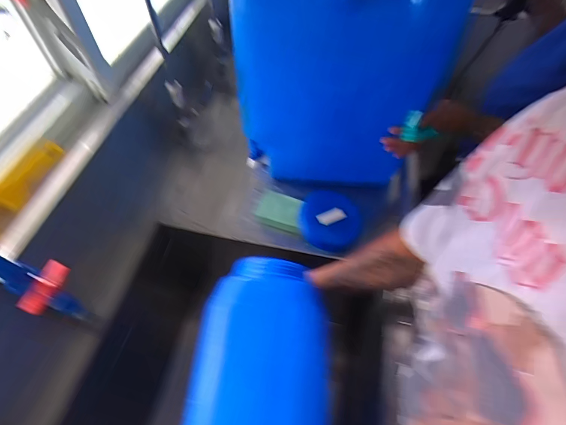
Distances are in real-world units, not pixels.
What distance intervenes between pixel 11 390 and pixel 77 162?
48.5cm

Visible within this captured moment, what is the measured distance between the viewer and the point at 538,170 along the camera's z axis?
0.213 m

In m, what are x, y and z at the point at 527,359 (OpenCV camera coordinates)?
(0.153, 0.092, 0.203)

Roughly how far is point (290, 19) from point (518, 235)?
378 millimetres

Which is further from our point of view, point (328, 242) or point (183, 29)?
point (183, 29)

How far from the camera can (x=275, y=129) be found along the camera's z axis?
62.4 cm

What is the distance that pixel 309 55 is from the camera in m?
0.496

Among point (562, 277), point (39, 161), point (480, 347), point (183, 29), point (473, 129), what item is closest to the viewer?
point (562, 277)

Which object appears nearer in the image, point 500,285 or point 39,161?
point 500,285

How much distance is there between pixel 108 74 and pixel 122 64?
3.4 cm

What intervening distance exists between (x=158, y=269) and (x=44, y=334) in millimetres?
265

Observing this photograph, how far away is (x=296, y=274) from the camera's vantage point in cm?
47.2

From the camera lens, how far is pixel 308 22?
444 millimetres

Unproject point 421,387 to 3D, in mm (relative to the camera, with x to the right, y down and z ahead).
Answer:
(158, 200, 369)

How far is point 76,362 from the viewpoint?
0.712 metres

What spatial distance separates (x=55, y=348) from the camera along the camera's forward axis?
70.6cm

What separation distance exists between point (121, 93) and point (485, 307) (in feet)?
2.328

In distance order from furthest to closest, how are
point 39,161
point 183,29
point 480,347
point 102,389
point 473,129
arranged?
point 183,29, point 102,389, point 473,129, point 39,161, point 480,347

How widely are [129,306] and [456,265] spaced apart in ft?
2.505

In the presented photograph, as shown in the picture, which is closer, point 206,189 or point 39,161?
point 39,161

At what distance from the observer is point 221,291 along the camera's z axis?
457 mm

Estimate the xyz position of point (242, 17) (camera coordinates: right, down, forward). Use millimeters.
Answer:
(-56, -266, 443)

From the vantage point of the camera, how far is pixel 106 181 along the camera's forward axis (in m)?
0.747
